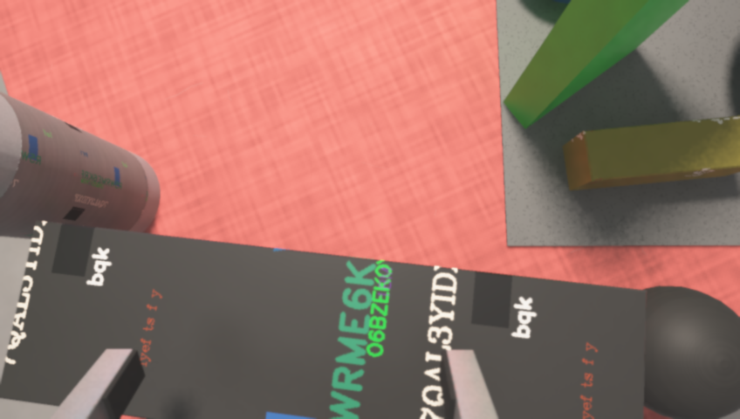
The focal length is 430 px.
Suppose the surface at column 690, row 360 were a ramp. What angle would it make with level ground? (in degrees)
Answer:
23
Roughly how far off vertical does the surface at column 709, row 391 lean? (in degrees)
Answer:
67
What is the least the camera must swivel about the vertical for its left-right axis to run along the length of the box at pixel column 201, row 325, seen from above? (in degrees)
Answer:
7
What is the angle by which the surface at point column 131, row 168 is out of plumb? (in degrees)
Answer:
0
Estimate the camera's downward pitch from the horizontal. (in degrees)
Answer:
82
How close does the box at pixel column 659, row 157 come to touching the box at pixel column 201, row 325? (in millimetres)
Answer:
59
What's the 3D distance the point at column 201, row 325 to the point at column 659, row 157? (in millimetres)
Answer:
247
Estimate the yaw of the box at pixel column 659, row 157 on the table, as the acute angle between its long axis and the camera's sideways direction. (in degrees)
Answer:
5
